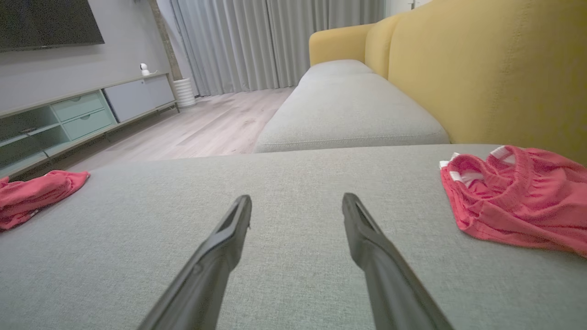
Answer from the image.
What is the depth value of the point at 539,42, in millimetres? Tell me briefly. From where the picture was taken, the point at 539,42 is about 393 millimetres away.
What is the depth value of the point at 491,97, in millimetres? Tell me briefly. From where the picture was taken, the point at 491,97 is about 483 millimetres away.
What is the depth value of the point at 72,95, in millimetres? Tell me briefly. From where the picture was taken, the point at 72,95 is about 1703 millimetres away.
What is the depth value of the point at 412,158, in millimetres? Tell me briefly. From where the picture was taken, the point at 412,158 is about 388 millimetres away.
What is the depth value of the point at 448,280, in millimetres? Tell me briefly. From where the picture was taken, the point at 448,280 is about 195 millimetres away.
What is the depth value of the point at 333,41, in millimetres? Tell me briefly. From where the picture was taken, the point at 333,41 is about 2467 millimetres away.
